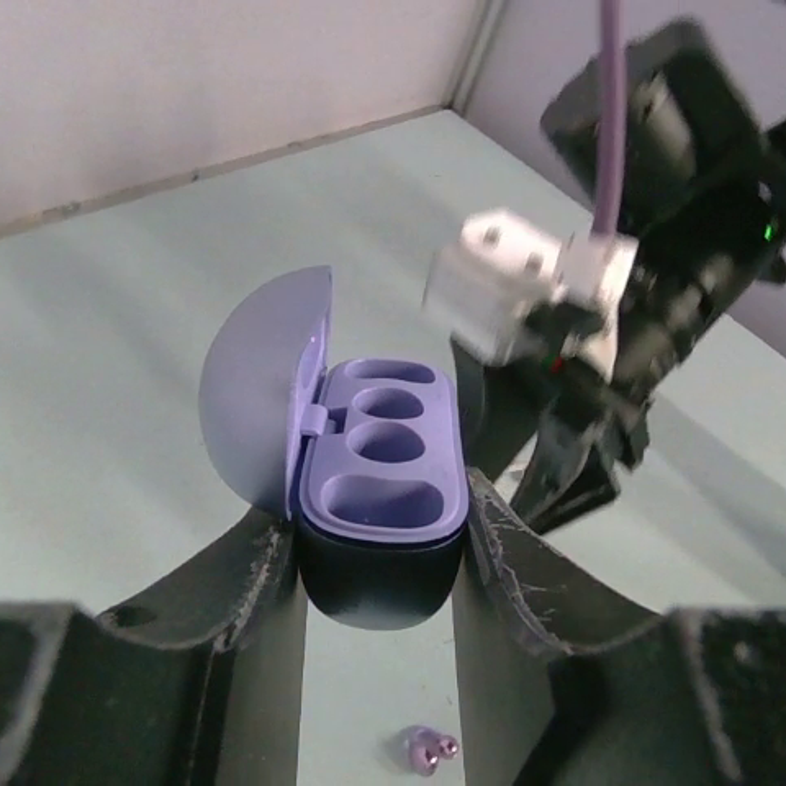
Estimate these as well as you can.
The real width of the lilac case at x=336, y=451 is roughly 5.0 centimetres.
